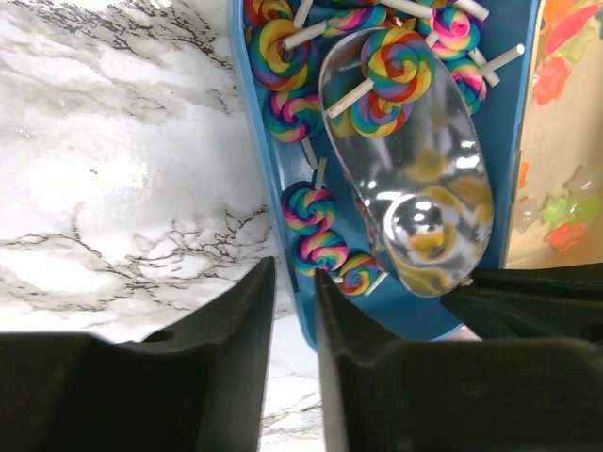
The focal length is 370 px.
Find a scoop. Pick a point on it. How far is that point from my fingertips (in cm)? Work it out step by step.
Where the fingertips would meet: pixel (288, 277), depth: about 14.9 cm
Scoop: pixel (419, 184), depth: about 14.3 cm
Ahead = object depth - fingertip depth = 14.3 - 14.9 = -0.6 cm
Right of the fingertips: about 5.1 cm
Down from the fingertips: about -3.7 cm
Straight-line distance = sqrt(ahead^2 + right^2 + down^2) = sqrt((-0.6)^2 + 5.1^2 + (-3.7)^2) = 6.3 cm
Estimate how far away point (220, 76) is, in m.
0.147
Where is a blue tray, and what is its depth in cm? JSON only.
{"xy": [419, 319], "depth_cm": 20.0}
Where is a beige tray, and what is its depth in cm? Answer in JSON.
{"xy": [562, 136], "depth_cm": 19.8}
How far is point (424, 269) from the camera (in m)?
0.155
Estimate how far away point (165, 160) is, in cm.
15.7
